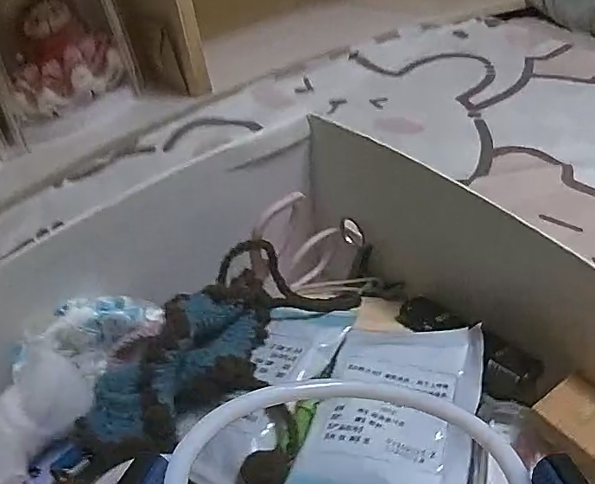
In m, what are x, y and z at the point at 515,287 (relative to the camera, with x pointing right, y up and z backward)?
(0.095, -0.018, -0.219)

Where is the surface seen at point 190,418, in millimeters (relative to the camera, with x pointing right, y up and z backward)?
(-43, -68, -198)

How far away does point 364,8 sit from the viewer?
774 mm

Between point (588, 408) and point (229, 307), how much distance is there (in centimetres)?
15.7

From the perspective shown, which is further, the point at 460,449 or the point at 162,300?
the point at 162,300

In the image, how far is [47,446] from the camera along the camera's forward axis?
0.195m

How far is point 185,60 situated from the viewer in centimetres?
52.8

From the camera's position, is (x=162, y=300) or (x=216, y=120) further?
(x=216, y=120)

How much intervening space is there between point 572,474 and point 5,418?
0.208 m

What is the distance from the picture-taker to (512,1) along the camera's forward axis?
775 millimetres

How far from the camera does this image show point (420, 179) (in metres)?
0.244

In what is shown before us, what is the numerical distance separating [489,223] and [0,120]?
530 millimetres

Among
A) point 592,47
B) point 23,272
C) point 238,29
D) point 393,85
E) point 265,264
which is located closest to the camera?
point 23,272

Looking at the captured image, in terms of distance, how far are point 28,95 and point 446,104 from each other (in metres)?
0.456

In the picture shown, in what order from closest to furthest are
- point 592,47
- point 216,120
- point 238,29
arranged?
point 216,120 → point 592,47 → point 238,29

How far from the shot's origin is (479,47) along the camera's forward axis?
637mm

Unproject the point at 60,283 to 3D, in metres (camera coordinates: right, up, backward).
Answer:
(-0.114, -0.017, -0.238)

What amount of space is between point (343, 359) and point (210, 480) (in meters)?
0.082

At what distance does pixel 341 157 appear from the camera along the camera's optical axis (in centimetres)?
28.5

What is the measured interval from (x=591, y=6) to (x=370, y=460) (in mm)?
770

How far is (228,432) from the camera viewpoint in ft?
0.654

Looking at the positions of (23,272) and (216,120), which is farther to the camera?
(216,120)

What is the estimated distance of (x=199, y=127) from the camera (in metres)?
0.509
